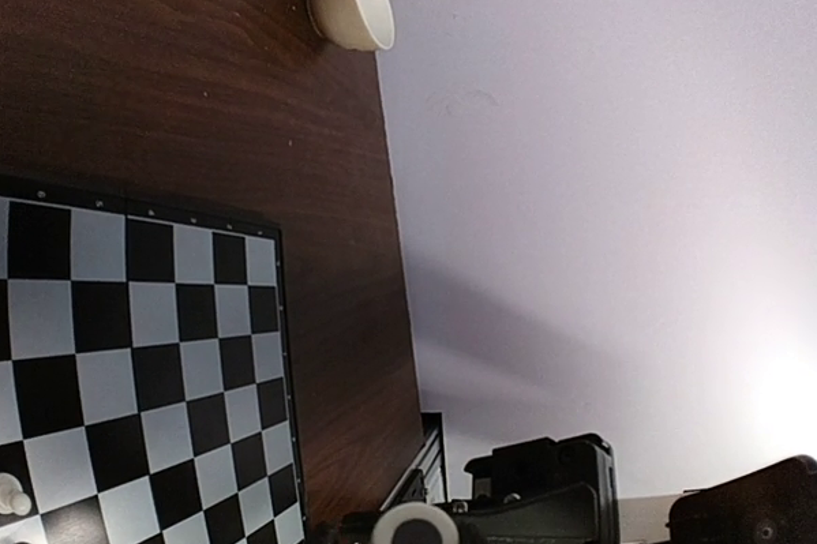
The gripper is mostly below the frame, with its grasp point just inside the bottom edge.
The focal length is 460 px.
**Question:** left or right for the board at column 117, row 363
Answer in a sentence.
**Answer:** With respect to the fingers, the board is located on the left.

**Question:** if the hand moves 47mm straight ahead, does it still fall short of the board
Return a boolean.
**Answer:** True

